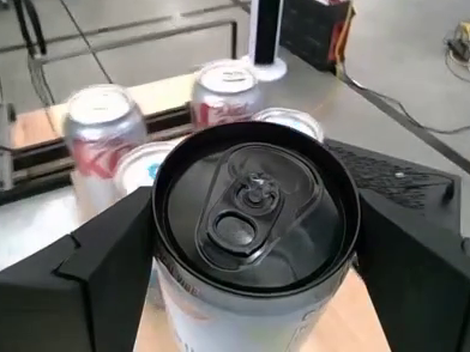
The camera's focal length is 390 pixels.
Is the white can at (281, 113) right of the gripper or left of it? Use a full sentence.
The white can at (281, 113) is positioned to the gripper's right.
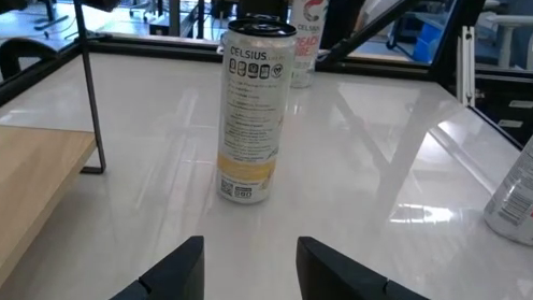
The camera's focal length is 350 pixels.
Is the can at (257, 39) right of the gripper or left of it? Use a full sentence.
The can at (257, 39) is positioned to the gripper's right.
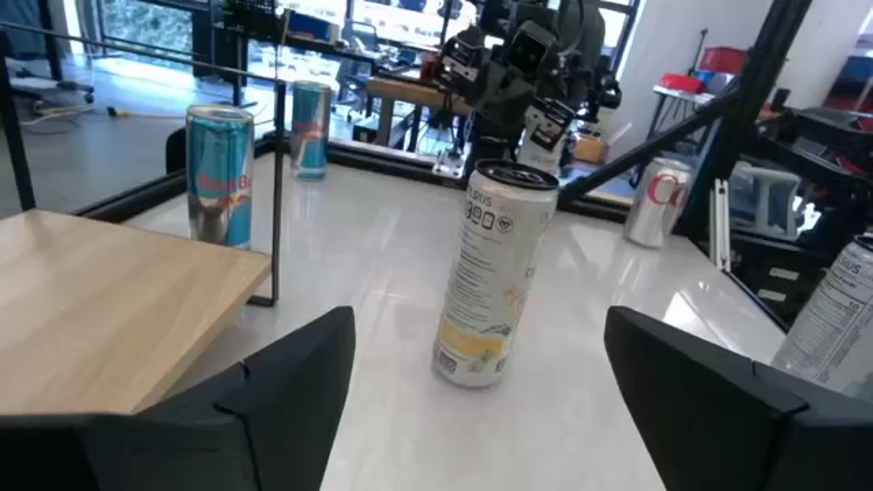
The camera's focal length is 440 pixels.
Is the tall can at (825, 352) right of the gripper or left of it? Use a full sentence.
The tall can at (825, 352) is positioned to the gripper's right.
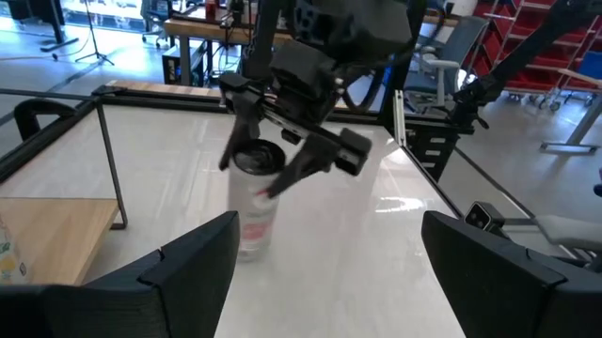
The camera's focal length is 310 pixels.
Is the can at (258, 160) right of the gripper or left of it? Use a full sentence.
The can at (258, 160) is positioned to the gripper's left.
